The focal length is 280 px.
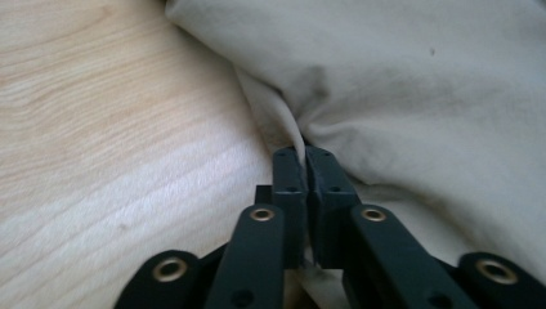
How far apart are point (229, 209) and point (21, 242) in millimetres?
72

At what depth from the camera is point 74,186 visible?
10.6cm

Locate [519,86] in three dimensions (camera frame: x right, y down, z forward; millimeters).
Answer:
(109, -30, 123)

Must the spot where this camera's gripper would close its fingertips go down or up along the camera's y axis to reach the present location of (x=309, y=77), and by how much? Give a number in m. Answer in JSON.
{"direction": "up", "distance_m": 0.037}

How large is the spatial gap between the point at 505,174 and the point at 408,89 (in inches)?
1.89

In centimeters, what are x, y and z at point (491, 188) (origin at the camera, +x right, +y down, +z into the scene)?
(7.8, 1.2, 9.9)

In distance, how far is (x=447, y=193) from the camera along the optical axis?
94mm

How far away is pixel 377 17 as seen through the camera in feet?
0.461

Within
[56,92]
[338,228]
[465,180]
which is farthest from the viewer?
[56,92]

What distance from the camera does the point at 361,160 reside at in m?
0.099

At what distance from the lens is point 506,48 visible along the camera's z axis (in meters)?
0.143

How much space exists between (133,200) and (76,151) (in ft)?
0.106

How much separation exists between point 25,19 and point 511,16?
252 millimetres

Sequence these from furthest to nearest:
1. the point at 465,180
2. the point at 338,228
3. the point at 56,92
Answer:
the point at 56,92 → the point at 465,180 → the point at 338,228

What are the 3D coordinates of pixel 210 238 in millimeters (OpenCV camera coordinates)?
(-23, 31, 104)

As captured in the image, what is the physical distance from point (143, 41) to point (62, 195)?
0.082 m

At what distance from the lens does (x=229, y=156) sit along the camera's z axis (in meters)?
0.120

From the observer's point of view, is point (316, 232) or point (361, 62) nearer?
point (316, 232)

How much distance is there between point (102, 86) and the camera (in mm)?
126

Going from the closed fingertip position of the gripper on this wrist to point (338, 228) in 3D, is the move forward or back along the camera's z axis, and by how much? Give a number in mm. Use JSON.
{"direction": "back", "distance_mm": 36}

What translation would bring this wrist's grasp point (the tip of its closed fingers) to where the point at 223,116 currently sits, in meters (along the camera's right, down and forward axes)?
(-0.032, -0.025, 0.014)

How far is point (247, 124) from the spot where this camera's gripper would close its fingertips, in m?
0.030

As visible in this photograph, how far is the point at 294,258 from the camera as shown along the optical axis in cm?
7.7

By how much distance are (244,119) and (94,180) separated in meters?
0.064

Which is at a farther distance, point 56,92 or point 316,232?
point 56,92

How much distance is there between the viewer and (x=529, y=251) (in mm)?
90

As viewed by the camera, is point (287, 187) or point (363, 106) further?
point (363, 106)
